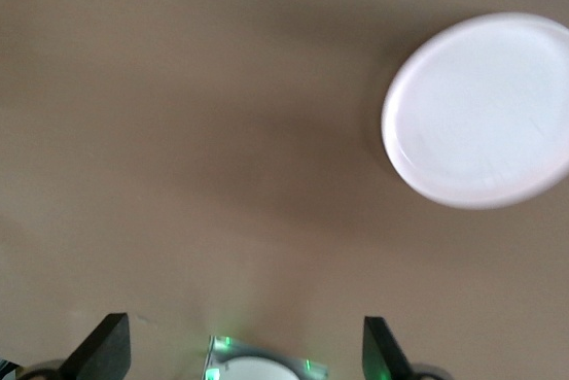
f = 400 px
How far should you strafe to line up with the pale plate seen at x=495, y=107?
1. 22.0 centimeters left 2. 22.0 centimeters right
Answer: 2.
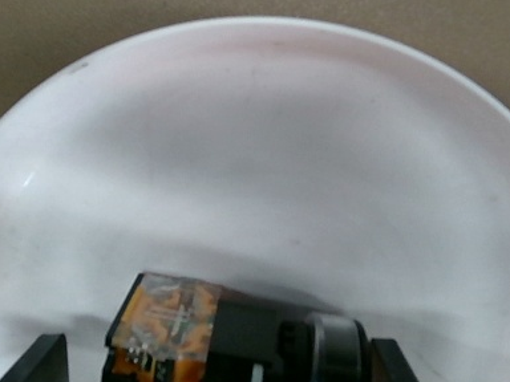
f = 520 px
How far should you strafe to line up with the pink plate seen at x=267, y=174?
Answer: 1.4 centimeters right
